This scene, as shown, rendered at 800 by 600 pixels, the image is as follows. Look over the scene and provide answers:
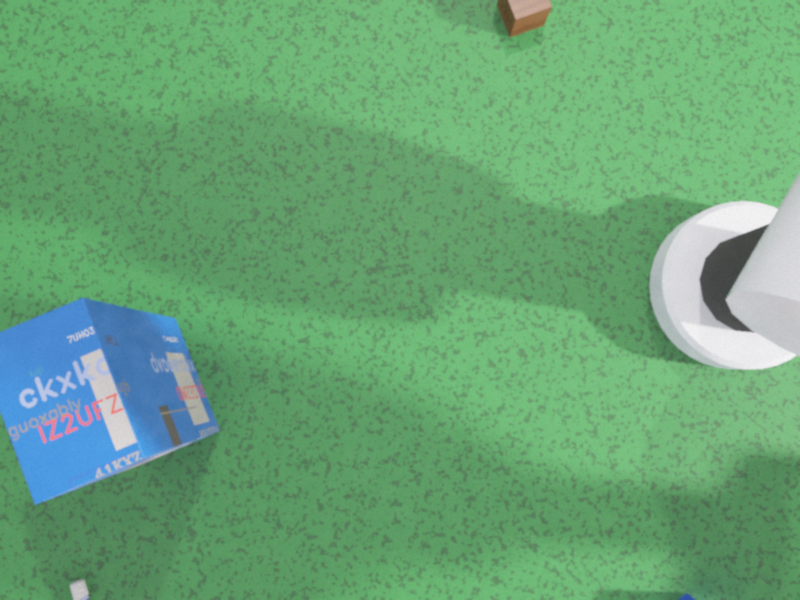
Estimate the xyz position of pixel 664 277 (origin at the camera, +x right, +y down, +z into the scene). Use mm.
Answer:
(203, -17, 543)

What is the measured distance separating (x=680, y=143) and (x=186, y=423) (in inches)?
17.57

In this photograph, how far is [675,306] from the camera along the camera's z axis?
0.538 m

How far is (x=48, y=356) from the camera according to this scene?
0.397 metres

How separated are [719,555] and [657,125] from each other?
0.348m

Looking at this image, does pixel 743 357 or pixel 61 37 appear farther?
pixel 61 37

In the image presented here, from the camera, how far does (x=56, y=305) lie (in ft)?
1.871

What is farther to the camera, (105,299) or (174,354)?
(105,299)

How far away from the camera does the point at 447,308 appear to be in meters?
0.572

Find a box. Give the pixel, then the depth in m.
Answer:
[97,394], 0.395 m

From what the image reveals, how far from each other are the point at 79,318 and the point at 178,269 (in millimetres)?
178

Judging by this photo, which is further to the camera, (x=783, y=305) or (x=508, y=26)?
(x=508, y=26)

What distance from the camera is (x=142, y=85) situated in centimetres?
58.8

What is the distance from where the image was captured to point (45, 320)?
399 mm

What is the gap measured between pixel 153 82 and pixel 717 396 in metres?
0.526

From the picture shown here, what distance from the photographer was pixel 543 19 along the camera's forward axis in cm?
58.2

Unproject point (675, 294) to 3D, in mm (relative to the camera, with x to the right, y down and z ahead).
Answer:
(209, -4, 539)

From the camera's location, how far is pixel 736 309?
44.2 centimetres
